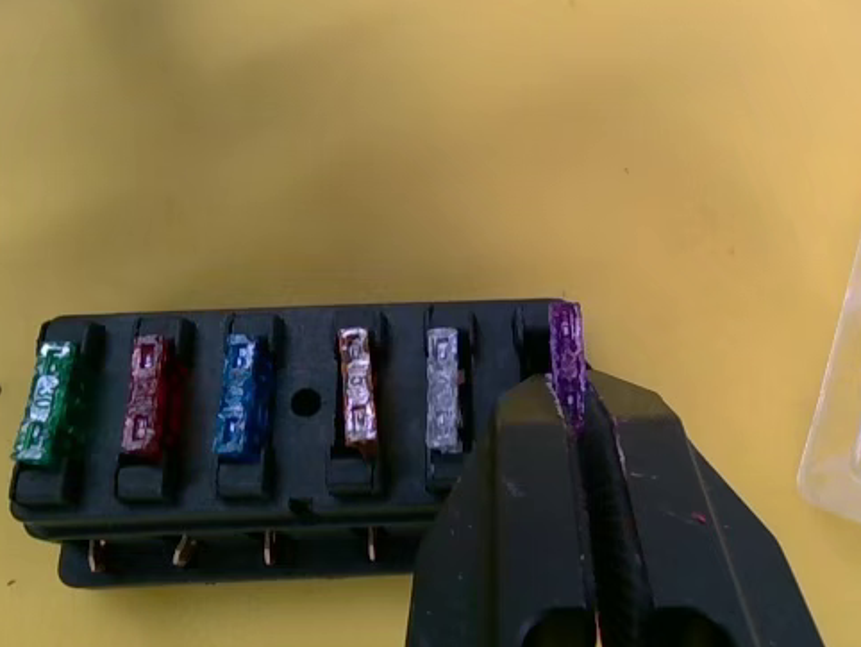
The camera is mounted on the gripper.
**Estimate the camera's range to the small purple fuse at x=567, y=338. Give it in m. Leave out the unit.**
0.108

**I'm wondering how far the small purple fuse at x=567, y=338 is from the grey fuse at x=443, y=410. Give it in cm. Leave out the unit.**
2.2

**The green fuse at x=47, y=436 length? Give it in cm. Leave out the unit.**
1.9

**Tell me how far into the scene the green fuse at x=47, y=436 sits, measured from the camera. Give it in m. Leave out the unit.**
0.105

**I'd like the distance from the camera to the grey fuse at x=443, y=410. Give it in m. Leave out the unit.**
0.109

